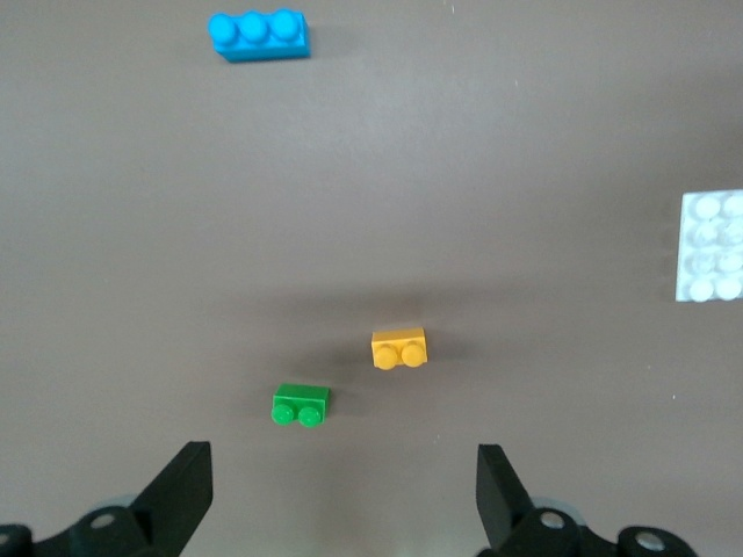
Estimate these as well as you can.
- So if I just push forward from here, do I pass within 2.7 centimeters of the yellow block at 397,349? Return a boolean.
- False
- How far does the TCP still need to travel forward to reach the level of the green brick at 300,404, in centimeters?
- 34.9 centimeters
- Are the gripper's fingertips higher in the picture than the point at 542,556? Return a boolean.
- True
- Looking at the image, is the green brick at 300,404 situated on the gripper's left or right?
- Left
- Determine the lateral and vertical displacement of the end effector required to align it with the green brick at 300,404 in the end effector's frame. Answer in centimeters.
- Left 7.7 centimeters, then down 10.9 centimeters
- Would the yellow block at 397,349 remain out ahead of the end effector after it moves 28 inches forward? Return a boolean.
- False
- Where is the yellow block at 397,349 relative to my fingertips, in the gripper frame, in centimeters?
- Right 3.6 centimeters, then down 4.6 centimeters, then forward 35.4 centimeters
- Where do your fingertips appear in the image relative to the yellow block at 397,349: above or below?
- Below
